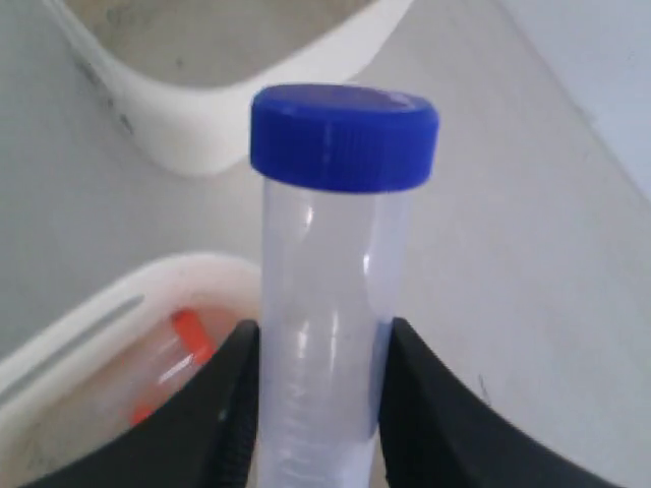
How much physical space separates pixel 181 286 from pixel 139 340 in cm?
9.0

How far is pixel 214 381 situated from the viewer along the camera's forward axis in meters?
0.083

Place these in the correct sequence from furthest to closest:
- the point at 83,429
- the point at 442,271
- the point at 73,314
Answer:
the point at 442,271
the point at 83,429
the point at 73,314

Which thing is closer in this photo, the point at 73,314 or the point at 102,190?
the point at 73,314

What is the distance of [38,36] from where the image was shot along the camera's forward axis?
35.8 cm

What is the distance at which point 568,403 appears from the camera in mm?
380

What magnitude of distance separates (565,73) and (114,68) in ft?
1.245

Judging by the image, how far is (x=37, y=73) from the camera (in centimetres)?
35.1

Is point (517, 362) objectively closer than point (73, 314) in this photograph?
No

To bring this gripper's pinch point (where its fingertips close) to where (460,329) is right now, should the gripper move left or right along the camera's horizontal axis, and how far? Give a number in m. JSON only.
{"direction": "right", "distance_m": 0.101}

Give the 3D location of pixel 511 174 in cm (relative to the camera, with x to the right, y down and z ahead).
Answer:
(15.4, -3.9, 41.4)

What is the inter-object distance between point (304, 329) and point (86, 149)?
0.303 metres

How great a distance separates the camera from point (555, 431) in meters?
0.372

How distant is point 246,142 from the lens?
1.084 ft

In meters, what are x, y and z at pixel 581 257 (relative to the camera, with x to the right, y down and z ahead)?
(0.210, 0.029, 0.413)

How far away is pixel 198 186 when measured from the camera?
1.164ft

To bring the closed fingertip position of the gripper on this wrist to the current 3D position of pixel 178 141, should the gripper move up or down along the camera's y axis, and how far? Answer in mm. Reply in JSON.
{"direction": "up", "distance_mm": 77}

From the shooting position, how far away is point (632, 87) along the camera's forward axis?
40.2 centimetres

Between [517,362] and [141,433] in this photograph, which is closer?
[141,433]

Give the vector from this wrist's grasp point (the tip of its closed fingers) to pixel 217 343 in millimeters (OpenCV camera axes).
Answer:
(-69, 47, 206)

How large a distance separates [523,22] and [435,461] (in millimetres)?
464

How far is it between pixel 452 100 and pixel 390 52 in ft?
0.213

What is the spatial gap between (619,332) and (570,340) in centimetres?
4.9

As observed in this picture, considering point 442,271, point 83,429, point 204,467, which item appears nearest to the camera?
point 204,467

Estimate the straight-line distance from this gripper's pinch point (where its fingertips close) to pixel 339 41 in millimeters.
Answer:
202

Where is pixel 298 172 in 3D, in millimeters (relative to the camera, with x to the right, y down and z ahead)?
(-4, -8, 80)

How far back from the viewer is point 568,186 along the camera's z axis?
425 mm
